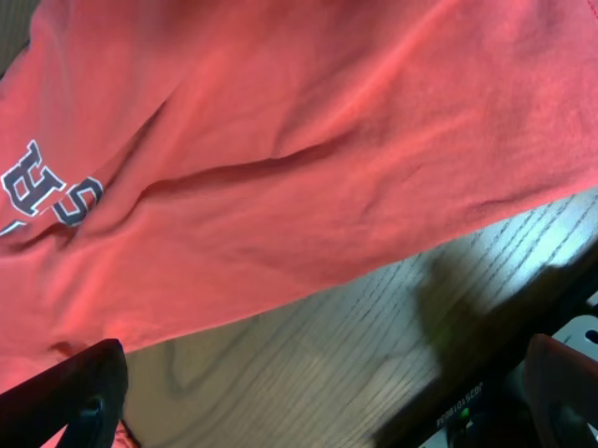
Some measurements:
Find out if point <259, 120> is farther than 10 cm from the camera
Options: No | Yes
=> Yes
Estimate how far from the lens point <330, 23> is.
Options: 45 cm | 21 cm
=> 21 cm
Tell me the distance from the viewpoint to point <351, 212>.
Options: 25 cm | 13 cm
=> 25 cm
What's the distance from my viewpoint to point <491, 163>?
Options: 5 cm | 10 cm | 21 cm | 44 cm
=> 21 cm
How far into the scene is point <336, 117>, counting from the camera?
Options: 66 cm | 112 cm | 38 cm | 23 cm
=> 23 cm
